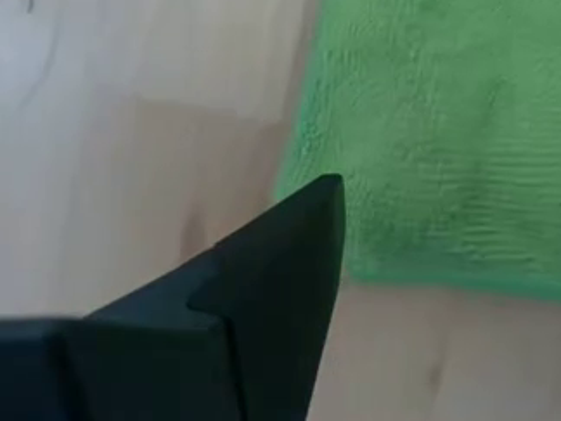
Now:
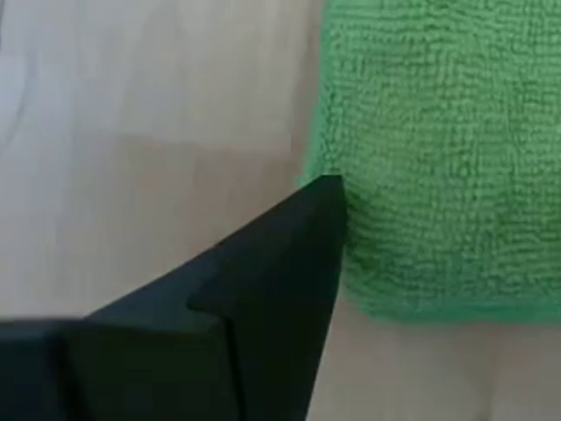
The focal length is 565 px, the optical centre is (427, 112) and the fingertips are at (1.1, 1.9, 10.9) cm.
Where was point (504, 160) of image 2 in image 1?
[471, 150]
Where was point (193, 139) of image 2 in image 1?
[196, 102]
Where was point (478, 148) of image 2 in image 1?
[448, 137]
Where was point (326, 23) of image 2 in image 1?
[319, 16]
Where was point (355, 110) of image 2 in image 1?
[338, 97]
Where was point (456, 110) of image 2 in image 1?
[430, 102]
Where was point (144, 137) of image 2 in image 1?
[154, 98]
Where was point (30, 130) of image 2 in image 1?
[52, 86]
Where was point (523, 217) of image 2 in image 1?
[486, 202]
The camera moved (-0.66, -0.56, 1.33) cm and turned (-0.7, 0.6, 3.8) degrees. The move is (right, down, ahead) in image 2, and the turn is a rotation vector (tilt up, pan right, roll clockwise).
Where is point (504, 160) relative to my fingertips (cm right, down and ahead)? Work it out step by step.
In image 1: (471, 150)
Lens distortion: small
Without the rotation = (471, 150) rotated by (0.7, -0.6, -3.8) degrees = (467, 140)
Parallax in x = 467 - 504 = -37 px
Pixels from centre = 467 - 427 = 40 px
Depth = (focal length × move right - pixels from centre × move ahead) / parallax = (565 × (-0.66) - 40 × 1.33) / (-37) = (-372.9 - 53.2) / (-37) = -426.1 / (-37) = 11.5 cm
Right of the camera = (x - centre x) × depth / focal length = (504 - 427) × 11.5 / 565 = 1.6 cm
Down from the camera = (y - centre y) × depth / focal length = (160 - 112) × 11.5 / 565 = 1.0 cm
Offset = (right, down, depth) - fingertips = (1.6, 1.0, 11.5) - (1.1, 1.9, 10.9) = (0.5, -0.9, 0.6) cm
Would closing now pinch that exact spot? maybe
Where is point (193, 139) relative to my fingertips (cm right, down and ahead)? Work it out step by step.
In image 1: (196, 102)
Lens distortion: small
Without the rotation = (196, 102) rotated by (0.7, -0.6, -3.8) degrees = (189, 111)
Parallax in y = 111 - 139 = -28 px
Pixels from centre = 111 - 112 = -1 px
Depth = (focal length × move down - pixels from centre × move ahead) / parallax = (565 × (-0.56) - (-1) × 1.33) / (-28) = (-316.4 - (-1.33)) / (-28) = -315.07 / (-28) = 11.3 cm
Right of the camera = (x - centre x) × depth / focal length = (193 - 427) × 11.3 / 565 = -4.7 cm
Down from the camera = (y - centre y) × depth / focal length = (139 - 112) × 11.3 / 565 = 0.5 cm
Offset = (right, down, depth) - fingertips = (-4.7, 0.5, 11.3) - (1.1, 1.9, 10.9) = (-5.8, -1.4, 0.4) cm
Would closing now pinch that exact spot? no
